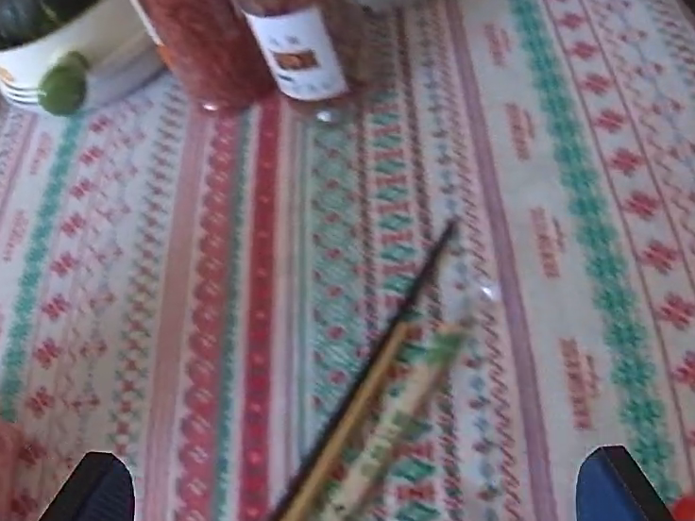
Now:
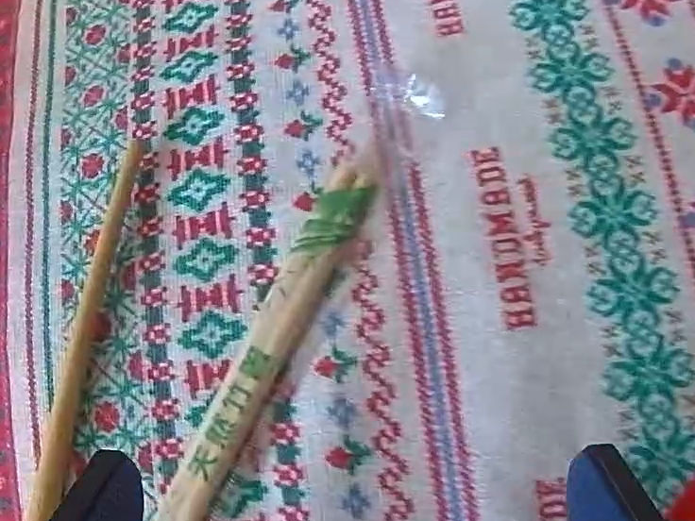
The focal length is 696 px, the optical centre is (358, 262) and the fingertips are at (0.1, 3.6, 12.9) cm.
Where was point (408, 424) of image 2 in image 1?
[521, 476]
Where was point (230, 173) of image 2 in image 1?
[429, 345]
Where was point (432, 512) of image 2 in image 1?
out of view
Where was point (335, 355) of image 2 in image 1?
[483, 440]
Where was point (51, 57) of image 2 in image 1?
[302, 262]
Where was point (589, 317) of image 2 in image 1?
[619, 424]
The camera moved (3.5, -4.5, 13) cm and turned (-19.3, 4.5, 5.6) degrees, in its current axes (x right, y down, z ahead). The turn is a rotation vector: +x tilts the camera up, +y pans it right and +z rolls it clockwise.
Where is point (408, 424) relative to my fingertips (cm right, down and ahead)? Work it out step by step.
Match in image 1: (521, 476)
Lens distortion: too large to triangulate
Depth: about 14.1 cm
Right of the camera = (x - centre x) * depth / focal length = (408 - 358) * 14.1 / 696 = 1.0 cm
Down from the camera = (y - centre y) * depth / focal length = (424 - 262) * 14.1 / 696 = 3.3 cm
From the fingertips = (right, down, depth) - fingertips = (1.0, 3.3, 14.1) - (0.1, 3.6, 12.9) = (0.9, -0.3, 1.2) cm
Would closing now pinch that exact spot? maybe
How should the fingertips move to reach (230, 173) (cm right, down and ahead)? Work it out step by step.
Match in image 1: (429, 345)
Lens distortion: small
With the camera's turn undone = (429, 345) rotated by (19.3, -4.5, -5.6) degrees = (371, 103)
Parallax in x = 371 - 230 = 141 px
Pixels from centre = 371 - 358 = 13 px
Depth = (focal length * move right - pixels from centre * move ahead) / parallax = (696 * 3.5 - 13 * 13) / 141 = (2436 - 169) / 141 = 2267 / 141 = 16.1 cm
Right of the camera = (x - centre x) * depth / focal length = (230 - 358) * 16.1 / 696 = -3.0 cm
Down from the camera = (y - centre y) * depth / focal length = (173 - 262) * 16.1 / 696 = -2.1 cm
From the fingertips = (right, down, depth) - fingertips = (-3.0, -2.1, 16.1) - (0.1, 3.6, 12.9) = (-3.1, -5.7, 3.2) cm
Would closing now pinch that exact spot? no
